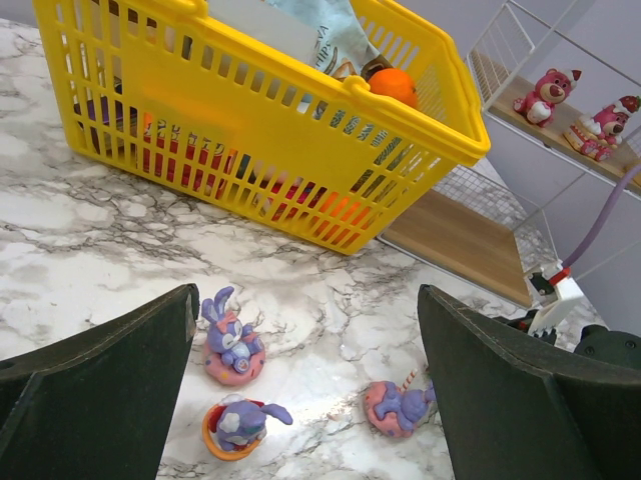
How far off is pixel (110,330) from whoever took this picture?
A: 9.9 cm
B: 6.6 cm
A: 9.9 cm
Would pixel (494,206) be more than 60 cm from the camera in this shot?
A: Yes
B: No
A: Yes
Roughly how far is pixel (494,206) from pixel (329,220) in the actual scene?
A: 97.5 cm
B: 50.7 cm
B: 50.7 cm
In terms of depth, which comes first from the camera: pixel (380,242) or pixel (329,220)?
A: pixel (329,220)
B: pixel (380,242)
A: pixel (329,220)
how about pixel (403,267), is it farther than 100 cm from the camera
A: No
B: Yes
A: No
